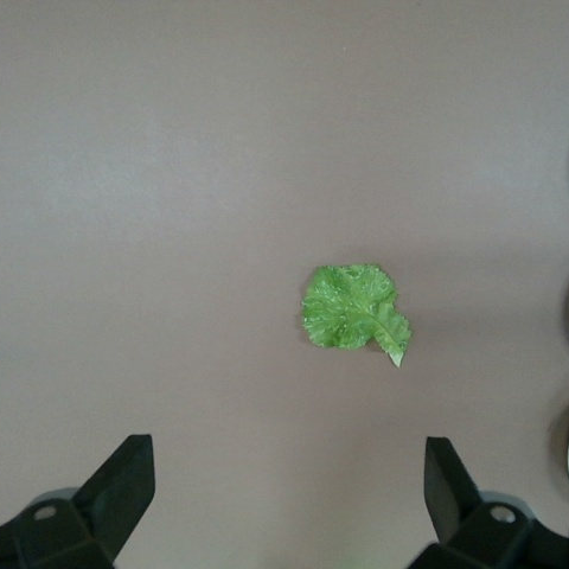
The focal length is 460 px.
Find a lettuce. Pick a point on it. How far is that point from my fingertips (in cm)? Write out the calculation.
Where the fingertips would meet: at (289, 463), depth ≈ 16.4 cm
Lettuce: at (350, 311), depth ≈ 61.4 cm
Ahead = object depth - fingertip depth = 61.4 - 16.4 = 45.0 cm
Right of the fingertips ≈ 5.3 cm
Down from the fingertips ≈ -3.4 cm
Distance = √(ahead² + right² + down²) = √(45.0² + 5.3² + (-3.4)²) = 45.4 cm
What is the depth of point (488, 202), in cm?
61.2
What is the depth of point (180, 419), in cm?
64.1
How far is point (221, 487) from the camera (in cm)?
66.1
